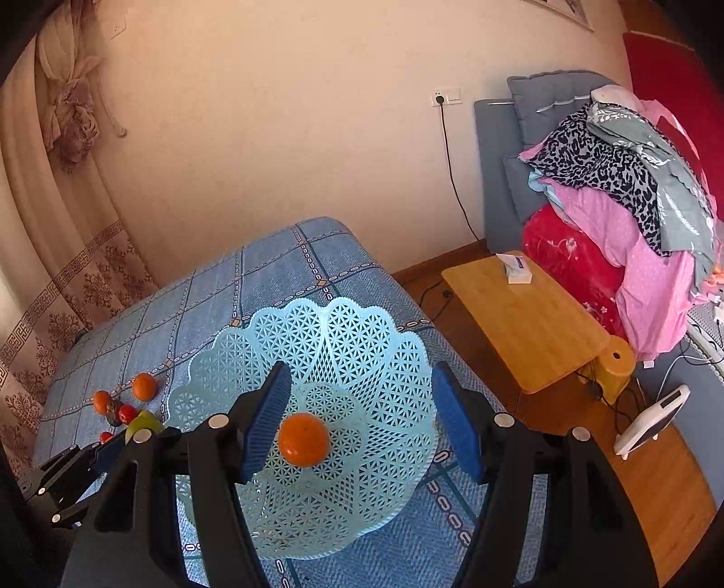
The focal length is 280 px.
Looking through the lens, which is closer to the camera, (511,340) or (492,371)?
(511,340)

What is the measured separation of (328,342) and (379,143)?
108.4 cm

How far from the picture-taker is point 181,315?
410 mm

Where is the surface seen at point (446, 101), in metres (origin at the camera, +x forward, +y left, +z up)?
(1.020, -0.408, 0.912)

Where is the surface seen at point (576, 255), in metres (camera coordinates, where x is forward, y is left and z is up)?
(0.869, -0.886, 0.168)

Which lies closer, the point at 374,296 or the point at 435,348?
the point at 435,348

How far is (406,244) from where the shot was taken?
1390 millimetres

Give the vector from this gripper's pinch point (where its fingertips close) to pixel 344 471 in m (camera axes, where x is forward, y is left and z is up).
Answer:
(0.045, 0.012, -0.092)

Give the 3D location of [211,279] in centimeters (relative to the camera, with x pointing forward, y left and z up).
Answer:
(48.0, 28.2, 3.3)

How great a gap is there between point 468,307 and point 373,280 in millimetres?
626

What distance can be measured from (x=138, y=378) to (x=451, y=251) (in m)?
1.52

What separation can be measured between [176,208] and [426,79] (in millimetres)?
1232

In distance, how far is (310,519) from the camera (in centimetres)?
13.6

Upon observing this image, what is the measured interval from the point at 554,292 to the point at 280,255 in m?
0.89

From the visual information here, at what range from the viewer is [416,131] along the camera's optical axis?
1.08 m

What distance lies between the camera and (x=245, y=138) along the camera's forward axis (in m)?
0.90

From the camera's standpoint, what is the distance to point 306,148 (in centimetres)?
100.2

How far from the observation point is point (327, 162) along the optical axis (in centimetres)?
105.8

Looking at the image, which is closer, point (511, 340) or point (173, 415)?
point (173, 415)

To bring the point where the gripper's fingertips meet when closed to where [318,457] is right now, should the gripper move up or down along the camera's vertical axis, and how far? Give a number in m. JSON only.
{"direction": "down", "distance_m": 0.076}

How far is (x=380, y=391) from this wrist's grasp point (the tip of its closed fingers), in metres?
0.10

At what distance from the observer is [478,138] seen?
3.789ft

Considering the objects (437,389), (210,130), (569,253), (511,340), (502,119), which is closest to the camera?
(437,389)

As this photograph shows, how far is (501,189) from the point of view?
118.4 centimetres

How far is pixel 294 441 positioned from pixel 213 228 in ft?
3.69

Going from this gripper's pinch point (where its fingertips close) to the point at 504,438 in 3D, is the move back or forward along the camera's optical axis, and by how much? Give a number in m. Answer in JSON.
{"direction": "back", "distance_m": 0.064}

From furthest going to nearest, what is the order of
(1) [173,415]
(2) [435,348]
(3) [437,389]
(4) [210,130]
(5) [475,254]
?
(5) [475,254]
(4) [210,130]
(2) [435,348]
(1) [173,415]
(3) [437,389]
